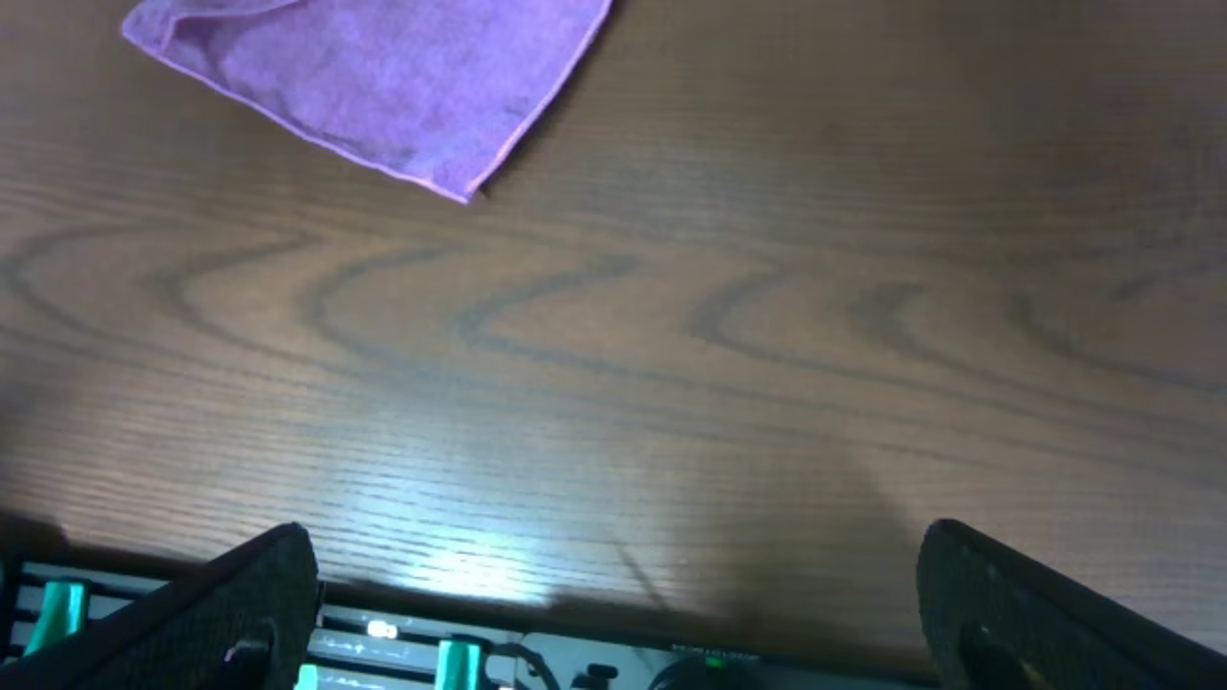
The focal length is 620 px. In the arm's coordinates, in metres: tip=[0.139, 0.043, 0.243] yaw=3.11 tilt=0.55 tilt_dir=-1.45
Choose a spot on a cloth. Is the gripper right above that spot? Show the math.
Cloth: at (415, 83)
Spot straight below the gripper: (650, 455)
Gap right in the picture ≈ -0.144 m
Gap up in the picture ≈ 0.223 m
Picture right, in the arm's axes = (cos(yaw), sin(yaw)) = (cos(3.11), sin(3.11)) = (-1.000, 0.032)
Picture up, in the arm's axes = (-sin(yaw), cos(yaw)) = (-0.032, -1.000)
Move = gap right * picture right + gap up * picture up = -0.144 * (-1.000, 0.032) + 0.223 * (-0.032, -1.000) = (0.137, -0.228) m
New position = tip + move = (0.139, 0.043) + (0.137, -0.228) = (0.276, -0.185) m
Length of the move = sqrt(0.137^2 + (-0.228)^2) = 0.266 m
Lined up (within 0.02 m)? 0.266 >= 0.02, so no
